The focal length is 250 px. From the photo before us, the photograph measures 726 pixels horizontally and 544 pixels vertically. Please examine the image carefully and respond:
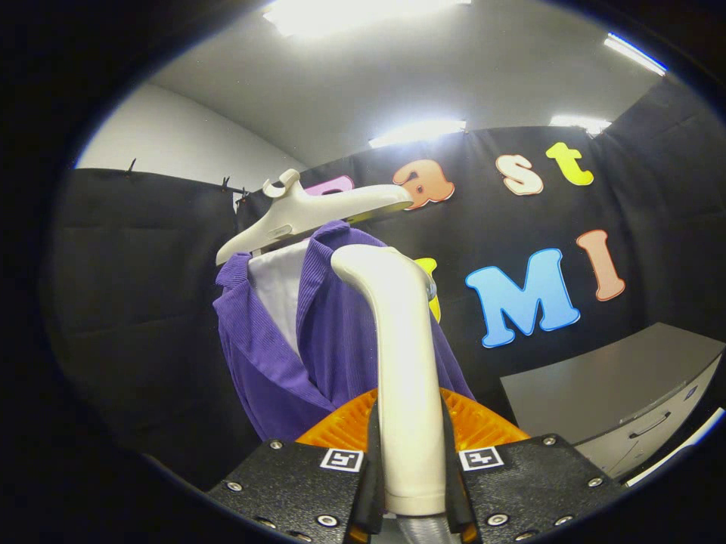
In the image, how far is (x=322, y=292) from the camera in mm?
315

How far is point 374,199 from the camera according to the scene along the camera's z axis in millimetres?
358

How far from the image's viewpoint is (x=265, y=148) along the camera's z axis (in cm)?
217.4

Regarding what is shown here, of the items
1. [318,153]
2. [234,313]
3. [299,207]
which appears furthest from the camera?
[318,153]

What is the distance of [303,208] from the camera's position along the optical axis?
0.39m

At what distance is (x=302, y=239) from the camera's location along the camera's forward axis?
14.75 inches

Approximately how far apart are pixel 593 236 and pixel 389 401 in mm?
1014

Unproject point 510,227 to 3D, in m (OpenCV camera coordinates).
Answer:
(0.508, -0.190, 0.748)

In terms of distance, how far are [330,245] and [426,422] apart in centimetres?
28.0

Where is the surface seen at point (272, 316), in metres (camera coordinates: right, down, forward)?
(-0.140, 0.074, 0.357)

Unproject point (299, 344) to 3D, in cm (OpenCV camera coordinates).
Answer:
(-8.8, 11.0, 31.3)

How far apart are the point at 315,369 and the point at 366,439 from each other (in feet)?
0.85

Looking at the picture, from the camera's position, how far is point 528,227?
0.72 meters

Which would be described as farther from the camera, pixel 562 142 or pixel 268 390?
pixel 562 142

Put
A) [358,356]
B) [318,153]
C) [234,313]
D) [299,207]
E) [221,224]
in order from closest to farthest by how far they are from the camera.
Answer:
[358,356] < [234,313] < [299,207] < [221,224] < [318,153]

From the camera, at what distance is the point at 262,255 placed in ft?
1.25

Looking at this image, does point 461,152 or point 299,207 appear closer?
point 299,207

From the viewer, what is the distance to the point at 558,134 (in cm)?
71.7

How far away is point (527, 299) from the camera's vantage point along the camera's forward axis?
0.69 m

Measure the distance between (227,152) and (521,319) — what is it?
2379mm

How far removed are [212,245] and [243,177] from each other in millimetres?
1108

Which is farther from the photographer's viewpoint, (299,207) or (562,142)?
(562,142)

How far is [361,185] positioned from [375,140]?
2167 millimetres
